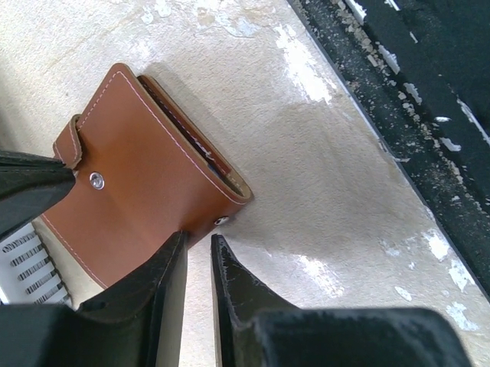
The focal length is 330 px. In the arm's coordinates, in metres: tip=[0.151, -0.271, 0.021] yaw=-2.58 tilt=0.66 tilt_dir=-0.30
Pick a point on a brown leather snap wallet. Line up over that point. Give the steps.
Brown leather snap wallet: at (159, 186)
Going straight down, the gripper lands at: (210, 228)
Offset right in the image: about -0.017 m
Offset up in the image: about 0.024 m
Image right, in the arm's axes = (cos(yaw), sin(yaw)) = (cos(-2.58), sin(-2.58)) = (-0.846, -0.533)
Image up, in the arm's axes = (-sin(yaw), cos(yaw)) = (0.533, -0.846)
Move = offset right * image right + offset up * image up = -0.017 * (-0.846, -0.533) + 0.024 * (0.533, -0.846) = (0.027, -0.011) m
New position = tip + move = (0.151, -0.271) + (0.027, -0.011) = (0.178, -0.282) m
Distance to move = sqrt(0.027^2 + (-0.011)^2) = 0.029 m
Lined up to begin with (within 0.02 m)? 0.029 >= 0.02, so no
